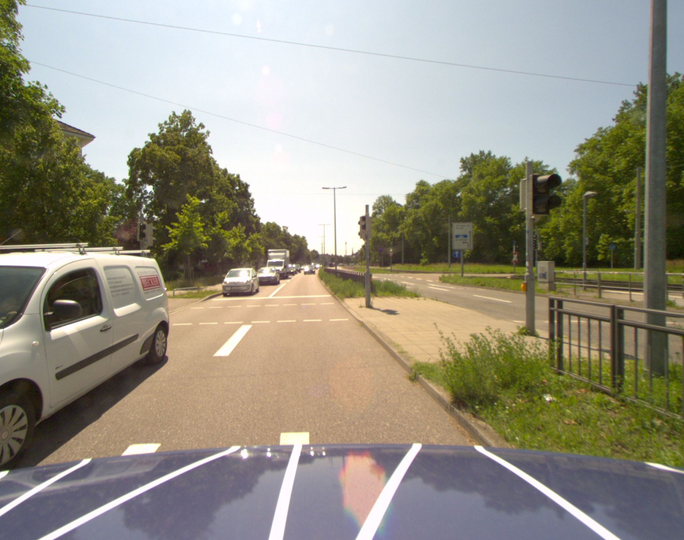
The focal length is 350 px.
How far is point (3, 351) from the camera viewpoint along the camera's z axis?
2.47 m

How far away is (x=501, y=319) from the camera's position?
35.9 feet

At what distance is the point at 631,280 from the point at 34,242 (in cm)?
3542

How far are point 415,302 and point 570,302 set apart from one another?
22.3 ft

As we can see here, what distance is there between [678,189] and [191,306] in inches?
2085

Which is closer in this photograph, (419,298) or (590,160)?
(419,298)

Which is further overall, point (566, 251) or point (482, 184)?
point (482, 184)

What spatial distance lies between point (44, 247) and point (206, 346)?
678 inches

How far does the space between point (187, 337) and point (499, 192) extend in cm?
8112

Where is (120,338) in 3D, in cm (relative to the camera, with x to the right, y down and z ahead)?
(-281, 86, 413)

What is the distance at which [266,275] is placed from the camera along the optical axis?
88.1 feet

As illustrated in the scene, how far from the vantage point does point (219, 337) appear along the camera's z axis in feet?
26.2

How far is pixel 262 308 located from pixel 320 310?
245 centimetres

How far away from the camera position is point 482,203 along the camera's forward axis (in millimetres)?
81882

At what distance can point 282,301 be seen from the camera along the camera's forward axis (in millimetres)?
15565

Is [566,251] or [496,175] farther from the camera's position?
[496,175]

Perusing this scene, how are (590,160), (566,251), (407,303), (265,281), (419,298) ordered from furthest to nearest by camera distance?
(566,251)
(590,160)
(265,281)
(419,298)
(407,303)

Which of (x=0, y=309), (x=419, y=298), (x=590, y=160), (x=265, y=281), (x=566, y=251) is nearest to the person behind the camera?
(x=0, y=309)

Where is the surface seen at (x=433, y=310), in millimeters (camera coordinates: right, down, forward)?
(2748, 1271, 11431)

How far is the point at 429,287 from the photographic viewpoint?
79.5ft

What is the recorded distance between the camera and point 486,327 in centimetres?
883

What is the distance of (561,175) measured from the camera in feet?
264

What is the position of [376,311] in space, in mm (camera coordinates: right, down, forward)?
(986, 1317, 11359)
